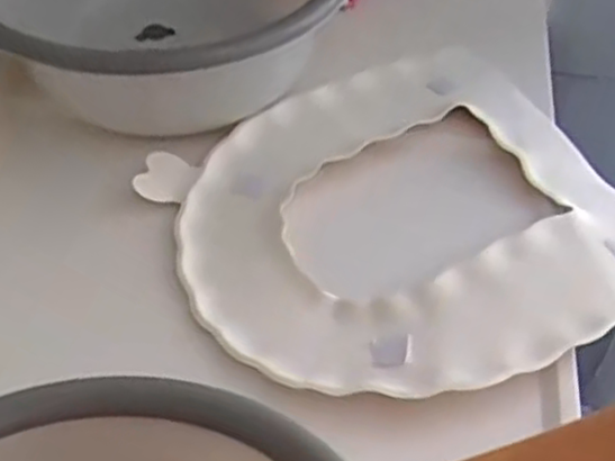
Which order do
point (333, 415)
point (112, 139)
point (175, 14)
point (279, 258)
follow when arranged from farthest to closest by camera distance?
1. point (175, 14)
2. point (112, 139)
3. point (279, 258)
4. point (333, 415)

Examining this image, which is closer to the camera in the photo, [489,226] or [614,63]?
[489,226]

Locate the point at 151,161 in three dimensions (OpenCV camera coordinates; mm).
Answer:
(-144, -63, 769)

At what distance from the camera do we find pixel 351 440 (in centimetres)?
55.1

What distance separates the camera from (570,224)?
0.685 metres

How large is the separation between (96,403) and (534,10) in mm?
766

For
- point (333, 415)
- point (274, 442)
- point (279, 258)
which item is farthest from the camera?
point (279, 258)

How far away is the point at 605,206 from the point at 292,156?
29.8 cm

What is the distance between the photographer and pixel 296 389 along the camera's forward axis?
594 millimetres

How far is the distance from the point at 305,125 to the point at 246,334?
260 millimetres

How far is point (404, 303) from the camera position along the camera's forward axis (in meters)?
0.638

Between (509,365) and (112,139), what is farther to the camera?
(112,139)

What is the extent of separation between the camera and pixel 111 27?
96.3 centimetres

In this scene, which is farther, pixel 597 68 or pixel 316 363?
pixel 597 68

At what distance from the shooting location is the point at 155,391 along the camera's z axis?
0.488 meters

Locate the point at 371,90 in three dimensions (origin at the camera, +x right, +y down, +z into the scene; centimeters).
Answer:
(6.7, -14.4, 84.3)

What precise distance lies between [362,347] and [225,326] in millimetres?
110

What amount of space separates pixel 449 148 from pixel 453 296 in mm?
180

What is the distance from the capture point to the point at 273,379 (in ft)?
2.008

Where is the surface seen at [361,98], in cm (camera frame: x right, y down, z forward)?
(5.6, -13.5, 83.8)

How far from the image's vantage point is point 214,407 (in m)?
0.482

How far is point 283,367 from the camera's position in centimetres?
61.5

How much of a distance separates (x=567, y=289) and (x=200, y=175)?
346 millimetres
